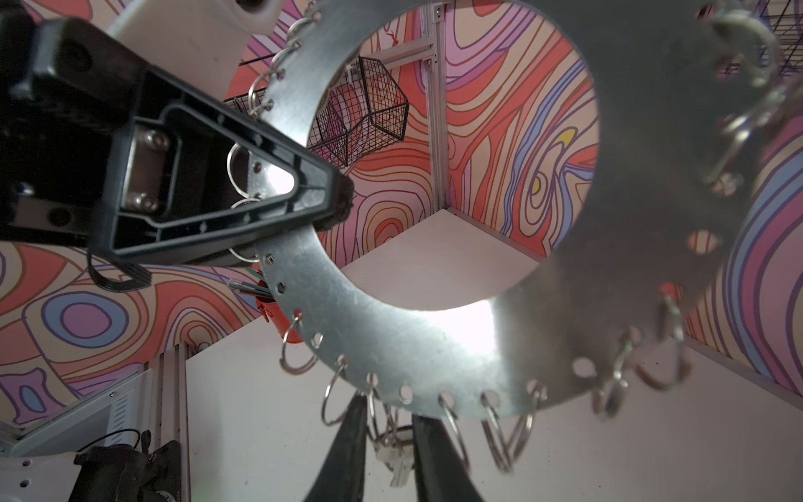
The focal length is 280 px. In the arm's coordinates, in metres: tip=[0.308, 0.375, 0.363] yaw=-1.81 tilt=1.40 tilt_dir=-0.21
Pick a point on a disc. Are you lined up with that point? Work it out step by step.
Disc: pixel (391, 335)
Spot straight below the gripper: (389, 410)
Error right in the image ≈ 0.004 m
Error up in the image ≈ 0.008 m
Image right, in the arm's axes = (cos(yaw), sin(yaw)) = (cos(-1.81), sin(-1.81)) = (-0.237, -0.972)
Image up, in the arm's axes = (-sin(yaw), cos(yaw)) = (0.972, -0.237)
Move = error right × image right + error up × image up = 0.004 × (-0.237, -0.972) + 0.008 × (0.972, -0.237) = (0.007, -0.006) m
Goal = tip + move = (0.308, 0.375) + (0.007, -0.006) = (0.315, 0.369) m
Distance to move = √(0.007² + (-0.006)²) = 0.009 m
Lined up (within 0.02 m)? 0.009 < 0.02, so yes
